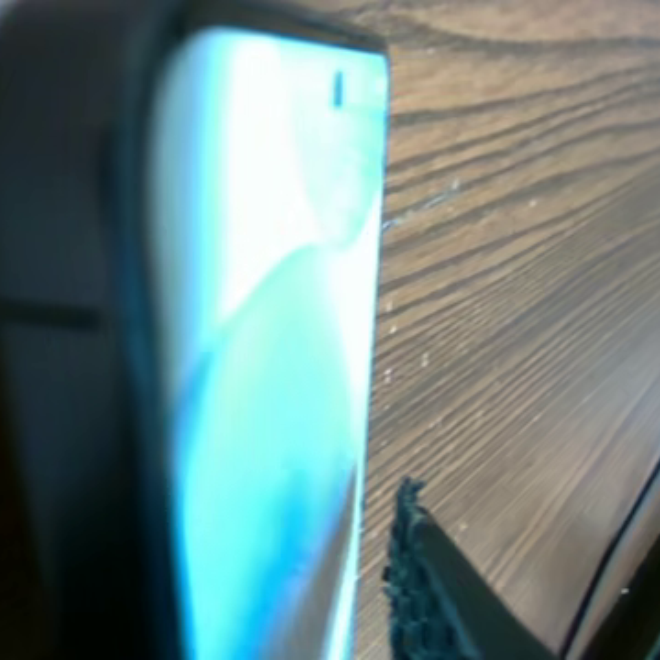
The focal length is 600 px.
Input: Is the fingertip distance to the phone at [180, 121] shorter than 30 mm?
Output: nope
